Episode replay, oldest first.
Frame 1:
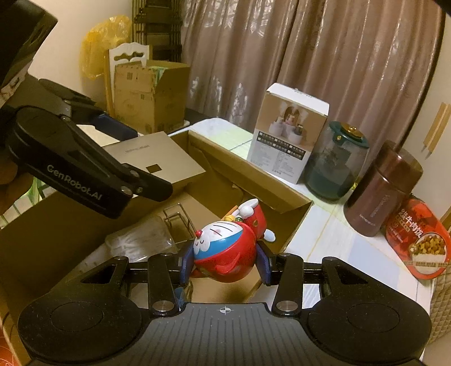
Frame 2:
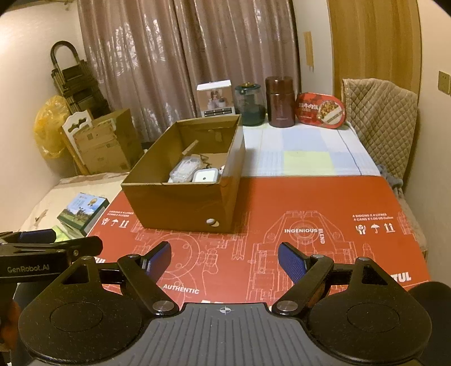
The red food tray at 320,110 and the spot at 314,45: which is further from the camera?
the spot at 314,45

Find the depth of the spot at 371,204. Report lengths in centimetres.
41.9 centimeters

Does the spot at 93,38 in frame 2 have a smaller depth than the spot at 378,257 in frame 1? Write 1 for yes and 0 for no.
0

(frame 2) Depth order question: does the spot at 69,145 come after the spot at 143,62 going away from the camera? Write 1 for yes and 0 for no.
0

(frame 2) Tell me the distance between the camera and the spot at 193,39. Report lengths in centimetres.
121.8 centimeters

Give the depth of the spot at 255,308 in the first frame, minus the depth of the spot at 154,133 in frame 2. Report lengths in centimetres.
-184.0 centimeters

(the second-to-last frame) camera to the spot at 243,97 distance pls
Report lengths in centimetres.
137.9 centimeters

